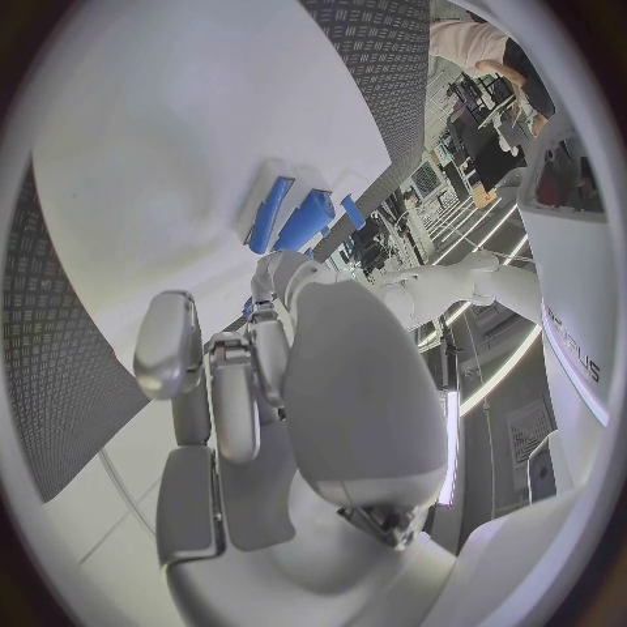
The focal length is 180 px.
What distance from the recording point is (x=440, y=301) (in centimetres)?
34.1

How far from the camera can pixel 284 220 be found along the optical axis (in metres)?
0.140

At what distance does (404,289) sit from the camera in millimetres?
345

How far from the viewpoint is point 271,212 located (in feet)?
0.345

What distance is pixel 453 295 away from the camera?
335 millimetres

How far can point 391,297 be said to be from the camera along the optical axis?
1.126 ft

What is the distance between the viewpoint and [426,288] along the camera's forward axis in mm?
345

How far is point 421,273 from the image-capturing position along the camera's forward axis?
13.84 inches
